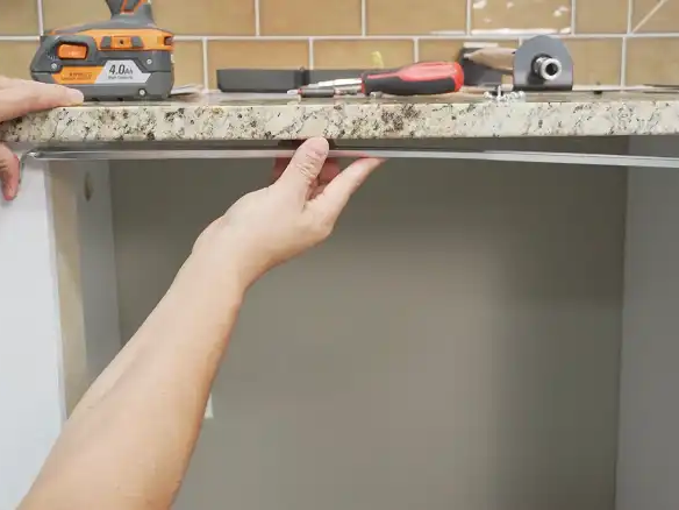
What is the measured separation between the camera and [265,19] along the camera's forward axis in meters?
1.07

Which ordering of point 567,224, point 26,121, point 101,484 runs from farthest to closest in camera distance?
point 567,224 → point 26,121 → point 101,484

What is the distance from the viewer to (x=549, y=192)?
3.41 feet

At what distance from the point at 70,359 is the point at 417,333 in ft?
1.72

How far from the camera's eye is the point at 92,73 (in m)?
0.65

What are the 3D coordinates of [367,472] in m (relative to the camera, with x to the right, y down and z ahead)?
(0.04, 0.30, 1.12)

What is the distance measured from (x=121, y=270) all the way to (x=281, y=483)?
1.19ft

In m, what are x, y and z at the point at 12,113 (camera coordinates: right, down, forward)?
(-0.22, -0.10, 0.57)

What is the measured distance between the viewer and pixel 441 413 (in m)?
1.10

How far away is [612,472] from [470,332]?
29cm

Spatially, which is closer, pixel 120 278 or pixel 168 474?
pixel 168 474

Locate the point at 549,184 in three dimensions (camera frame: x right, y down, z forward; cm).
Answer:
(27, -9, 104)

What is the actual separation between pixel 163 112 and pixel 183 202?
0.48 meters

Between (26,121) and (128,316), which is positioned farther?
(128,316)

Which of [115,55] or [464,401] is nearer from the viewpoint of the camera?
[115,55]

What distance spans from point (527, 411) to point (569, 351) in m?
0.10

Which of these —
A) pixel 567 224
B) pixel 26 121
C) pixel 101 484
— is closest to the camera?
pixel 101 484

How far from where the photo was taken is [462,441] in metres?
1.11

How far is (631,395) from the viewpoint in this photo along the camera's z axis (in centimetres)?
103

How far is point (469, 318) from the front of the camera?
107 centimetres

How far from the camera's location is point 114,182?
103 cm

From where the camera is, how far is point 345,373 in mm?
1089

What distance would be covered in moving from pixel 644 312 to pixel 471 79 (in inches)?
13.8
